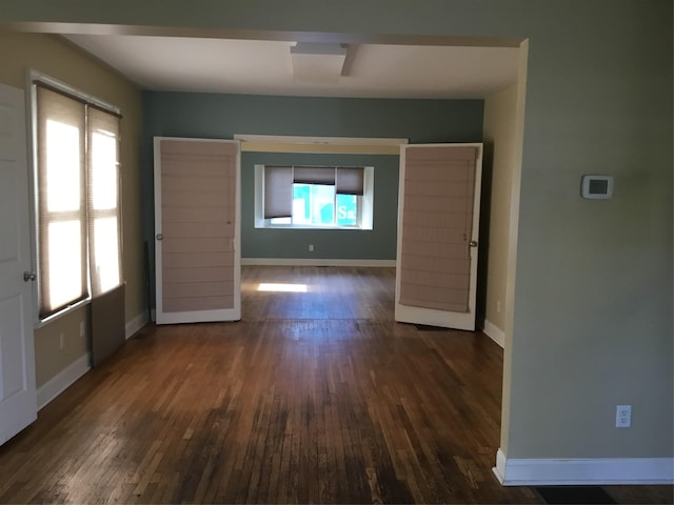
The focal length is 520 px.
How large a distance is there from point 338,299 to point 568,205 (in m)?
5.00

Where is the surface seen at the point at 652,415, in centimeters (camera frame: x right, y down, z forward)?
(160, 83, 266)

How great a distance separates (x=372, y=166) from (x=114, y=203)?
250 inches

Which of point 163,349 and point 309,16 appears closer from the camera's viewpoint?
point 309,16

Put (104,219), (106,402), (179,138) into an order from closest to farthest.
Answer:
(106,402) < (104,219) < (179,138)

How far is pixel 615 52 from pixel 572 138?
442mm

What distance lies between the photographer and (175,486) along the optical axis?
2.56 metres

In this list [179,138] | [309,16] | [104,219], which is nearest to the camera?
[309,16]

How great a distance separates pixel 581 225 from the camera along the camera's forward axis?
8.32 feet

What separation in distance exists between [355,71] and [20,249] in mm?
2916

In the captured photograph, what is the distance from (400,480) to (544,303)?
1150 mm

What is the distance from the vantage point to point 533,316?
8.43ft

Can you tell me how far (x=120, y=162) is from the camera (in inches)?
193

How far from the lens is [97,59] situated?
4227 mm

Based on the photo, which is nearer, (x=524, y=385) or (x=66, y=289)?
(x=524, y=385)

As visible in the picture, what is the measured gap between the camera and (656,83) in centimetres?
248

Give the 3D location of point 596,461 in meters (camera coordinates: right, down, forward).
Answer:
(1.32, 1.06, 2.66)

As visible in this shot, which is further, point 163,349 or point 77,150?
point 163,349

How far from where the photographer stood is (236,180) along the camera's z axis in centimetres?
571

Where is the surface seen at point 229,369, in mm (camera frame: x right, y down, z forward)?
(-888, 966, 4301)

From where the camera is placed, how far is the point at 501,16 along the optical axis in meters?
2.38

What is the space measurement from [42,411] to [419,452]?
2420 millimetres

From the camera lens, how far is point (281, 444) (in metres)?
3.01
